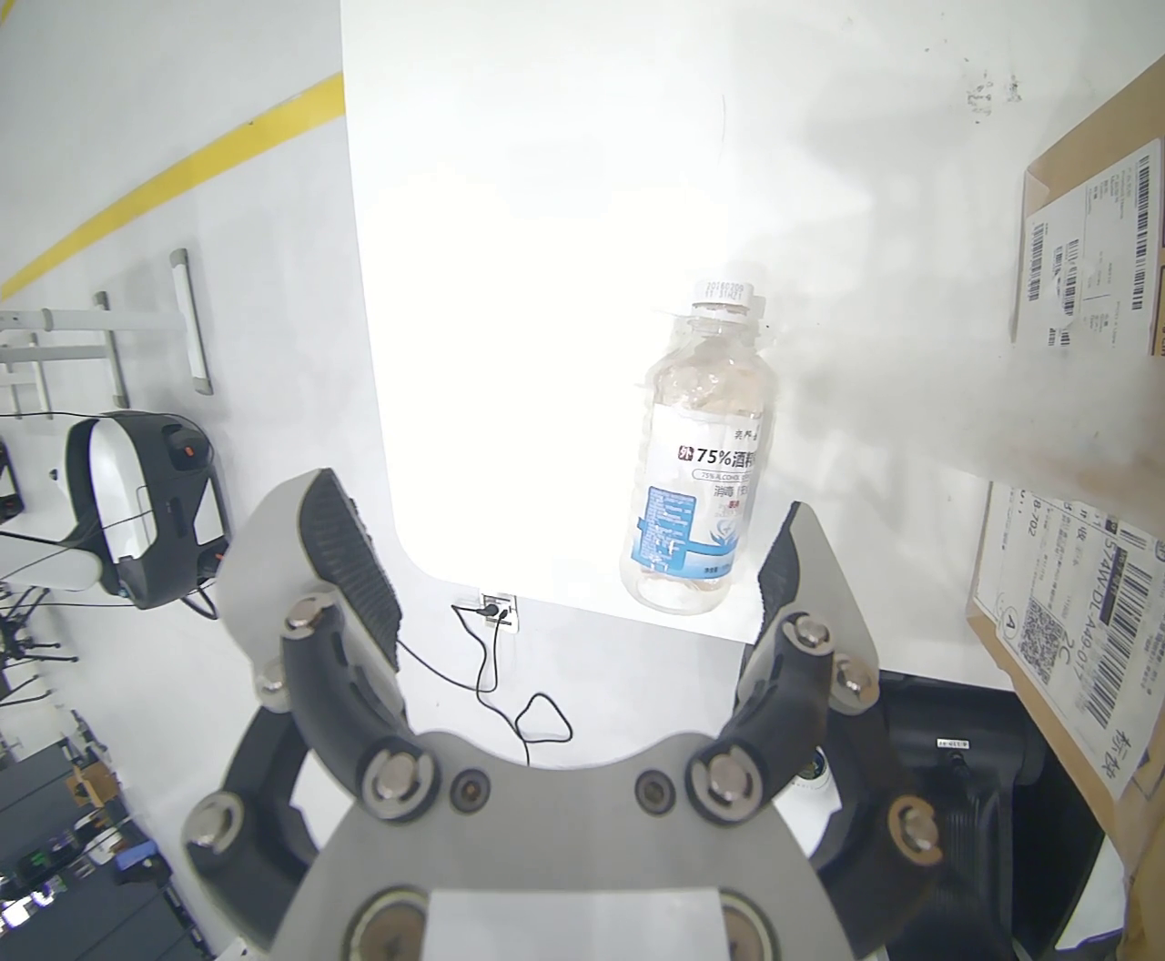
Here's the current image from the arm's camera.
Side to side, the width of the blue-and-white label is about 53 mm.
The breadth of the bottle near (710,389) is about 58 mm.
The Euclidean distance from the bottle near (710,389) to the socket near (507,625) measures 1055 mm.
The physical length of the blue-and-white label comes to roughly 87 mm.
